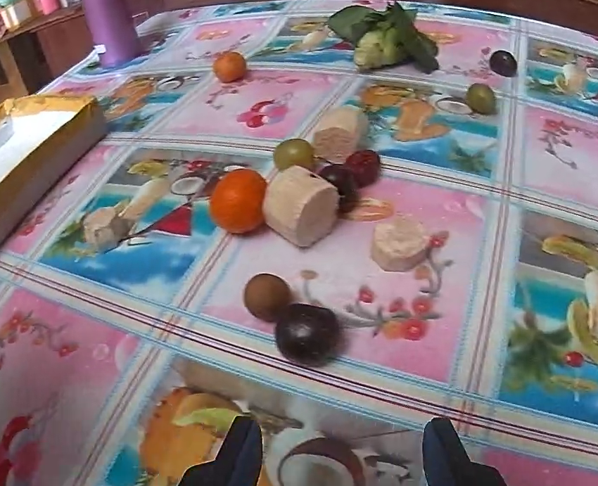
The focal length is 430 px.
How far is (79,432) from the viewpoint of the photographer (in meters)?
0.17

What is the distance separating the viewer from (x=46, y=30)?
1394 mm

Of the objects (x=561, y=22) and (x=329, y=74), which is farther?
(x=561, y=22)

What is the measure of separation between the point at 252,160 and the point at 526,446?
238 millimetres

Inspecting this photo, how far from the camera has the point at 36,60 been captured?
1805mm

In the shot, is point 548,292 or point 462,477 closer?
point 462,477

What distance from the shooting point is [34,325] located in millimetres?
219

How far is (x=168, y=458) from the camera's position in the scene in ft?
0.51

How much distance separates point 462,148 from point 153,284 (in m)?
0.22

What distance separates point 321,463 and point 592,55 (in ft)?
1.58

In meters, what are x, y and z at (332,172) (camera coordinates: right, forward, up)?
(0.018, 0.235, 0.039)

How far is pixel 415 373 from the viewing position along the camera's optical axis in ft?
0.56

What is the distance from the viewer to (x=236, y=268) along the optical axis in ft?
0.74

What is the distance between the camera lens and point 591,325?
172 millimetres

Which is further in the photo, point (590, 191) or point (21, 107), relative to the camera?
point (21, 107)

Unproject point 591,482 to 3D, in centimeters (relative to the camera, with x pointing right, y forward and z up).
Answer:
(11.4, 12.1, -9.0)

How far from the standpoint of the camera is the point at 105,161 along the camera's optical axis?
331 millimetres

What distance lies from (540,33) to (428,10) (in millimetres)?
135

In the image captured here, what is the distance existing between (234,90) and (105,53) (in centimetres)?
27.4

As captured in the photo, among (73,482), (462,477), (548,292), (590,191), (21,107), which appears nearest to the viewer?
(462,477)

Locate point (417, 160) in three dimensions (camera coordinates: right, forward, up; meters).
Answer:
(0.076, 0.272, 0.056)

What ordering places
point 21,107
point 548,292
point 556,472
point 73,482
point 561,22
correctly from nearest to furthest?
point 556,472 < point 73,482 < point 548,292 < point 21,107 < point 561,22

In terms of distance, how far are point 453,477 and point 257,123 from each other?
0.30m
